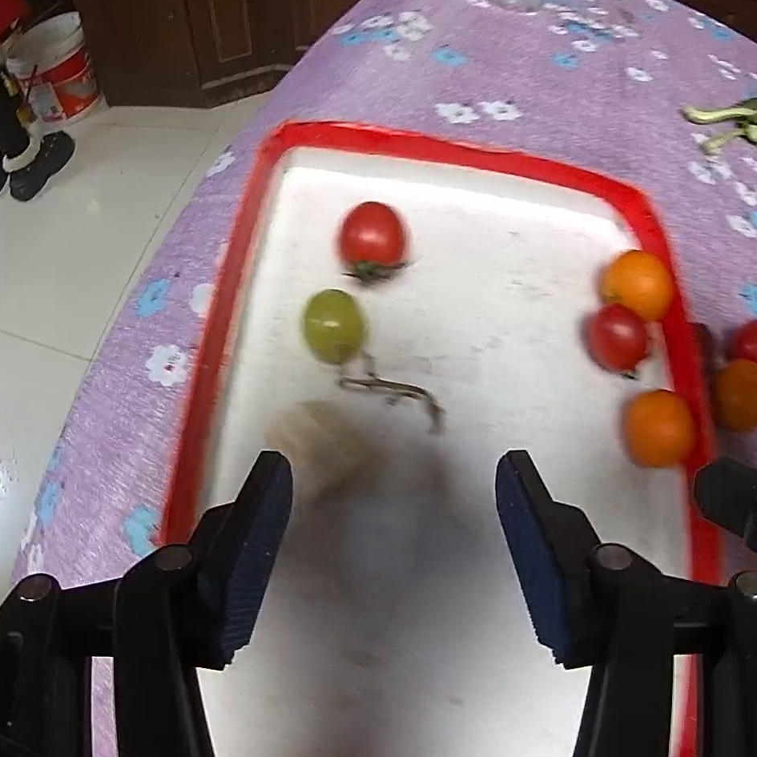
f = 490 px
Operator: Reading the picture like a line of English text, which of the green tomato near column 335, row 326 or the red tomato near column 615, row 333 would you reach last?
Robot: The red tomato
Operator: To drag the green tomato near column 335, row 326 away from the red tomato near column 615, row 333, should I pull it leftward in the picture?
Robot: Yes
